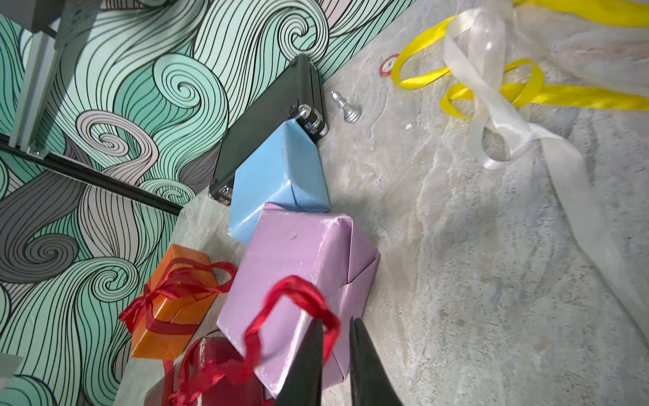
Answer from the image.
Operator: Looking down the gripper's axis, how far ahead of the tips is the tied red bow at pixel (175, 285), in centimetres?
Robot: 21.0 centimetres
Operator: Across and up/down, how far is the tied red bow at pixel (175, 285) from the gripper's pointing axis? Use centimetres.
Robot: 25.4 centimetres left, then 19.2 centimetres down
